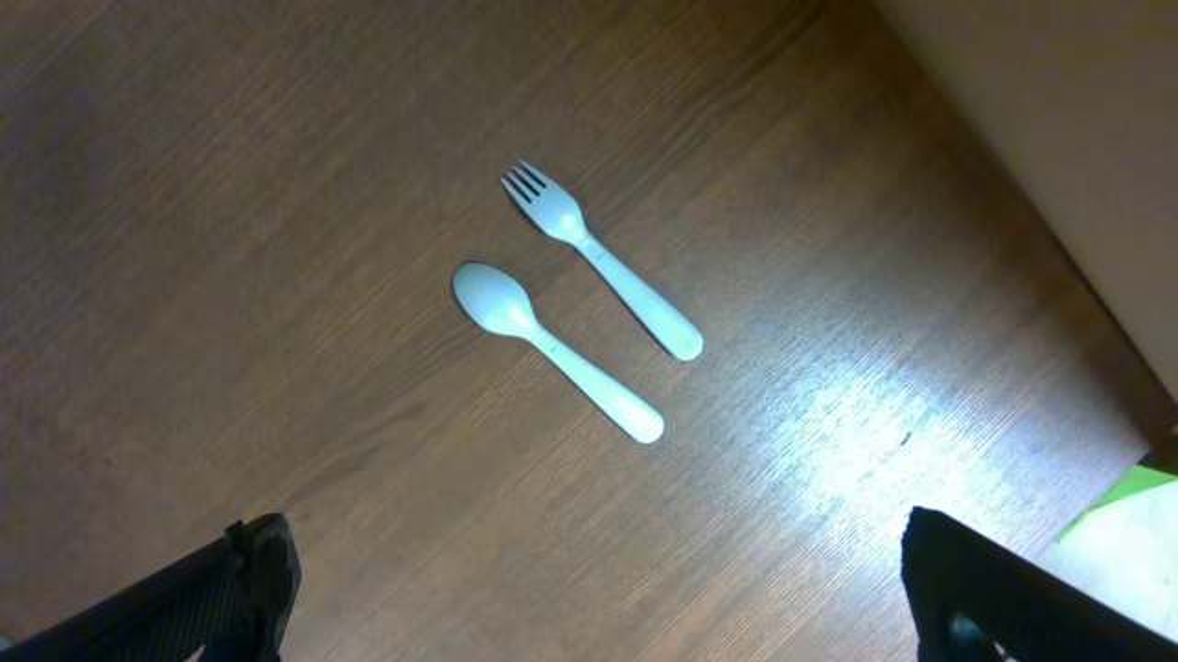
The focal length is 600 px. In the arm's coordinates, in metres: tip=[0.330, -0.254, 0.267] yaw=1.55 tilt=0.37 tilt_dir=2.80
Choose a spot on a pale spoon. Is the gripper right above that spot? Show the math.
Pale spoon: pixel (554, 350)
Going straight down, the gripper lands at: (530, 352)
Offset right in the picture: about 0.014 m
Offset up in the picture: about 0.001 m
Picture right, in the arm's axes = (cos(yaw), sin(yaw)) = (cos(1.55), sin(1.55)) = (0.021, 1.000)
Picture up, in the arm's axes = (-sin(yaw), cos(yaw)) = (-1.000, 0.021)
Move = offset right * picture right + offset up * picture up = 0.014 * (0.021, 1.000) + 0.001 * (-1.000, 0.021) = (-0.001, 0.014) m
Target = tip + move = (0.330, -0.254) + (-0.001, 0.014) = (0.329, -0.240) m
Length of the move = sqrt((-0.001)^2 + 0.014^2) = 0.014 m
Lined up (within 0.02 m)? 0.014 < 0.02, so yes
